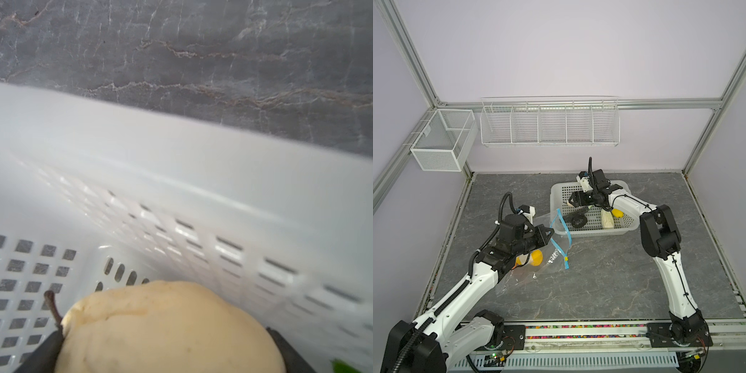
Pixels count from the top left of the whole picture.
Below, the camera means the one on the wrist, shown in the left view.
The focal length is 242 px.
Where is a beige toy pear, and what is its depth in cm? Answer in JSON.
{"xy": [165, 354], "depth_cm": 7.1}
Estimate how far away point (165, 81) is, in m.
0.176
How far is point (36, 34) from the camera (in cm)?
25.1
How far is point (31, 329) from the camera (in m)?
0.143
